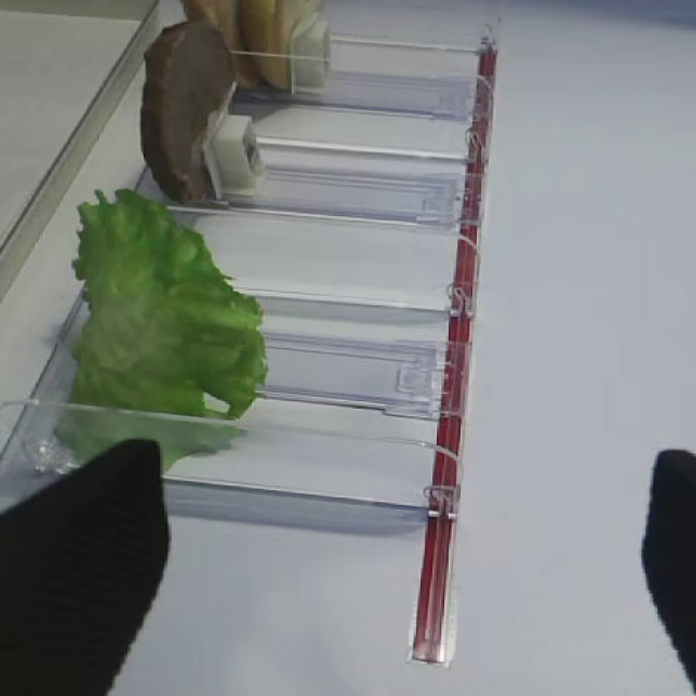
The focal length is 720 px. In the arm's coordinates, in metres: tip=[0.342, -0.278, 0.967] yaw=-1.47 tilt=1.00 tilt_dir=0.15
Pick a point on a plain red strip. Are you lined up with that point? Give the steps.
Plain red strip: pixel (450, 446)
Going straight down, the gripper lands at: (447, 690)
Gap right in the image ≈ 0.004 m
Gap up in the image ≈ 0.100 m
Image right, in the arm's axes = (cos(yaw), sin(yaw)) = (cos(-1.47), sin(-1.47)) = (0.101, -0.995)
Image up, in the arm's axes = (-sin(yaw), cos(yaw)) = (0.995, 0.101)
Move = gap right * image right + gap up * image up = 0.004 * (0.101, -0.995) + 0.100 * (0.995, 0.101) = (0.100, 0.006) m
Goal = tip + move = (0.342, -0.278) + (0.100, 0.006) = (0.442, -0.272) m
Distance to move = sqrt(0.100^2 + 0.006^2) = 0.100 m
Lined up (within 0.02 m)? 0.100 >= 0.02, so no
